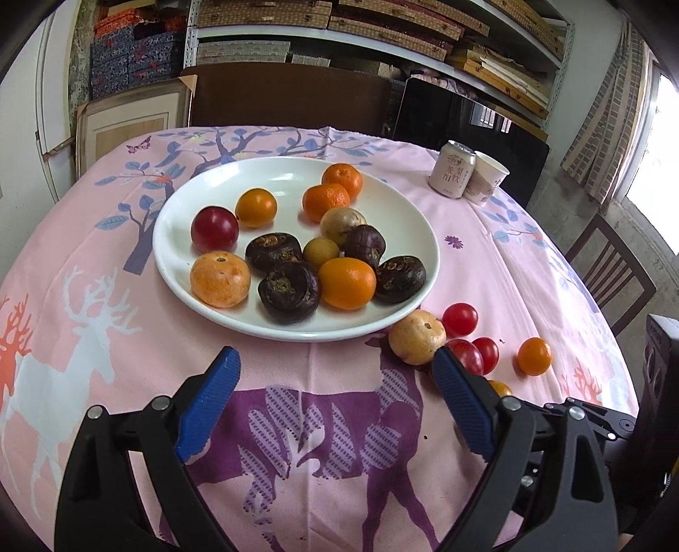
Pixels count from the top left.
- Relative to the camera, is the paper cup at (486,178) farther off than the spot at (340,354)?
- yes
- Relative to the camera, is the white plate at (403,204) farther off than the red plum at (214,229)?
- yes
- Relative to the camera, is the drink can at (452,170) farther off than the persimmon-like orange fruit at (220,278)?
- yes
- Relative to the camera, is the spot at (251,139) farther off than the spot at (178,435)?
- yes
- Relative to the camera, is the spot at (409,382) farther off than the spot at (294,451)?
- yes
- How long would a straight line from the paper cup at (486,178) to the spot at (465,364) be? (in metres) Roughly is fine.
- about 0.36 m
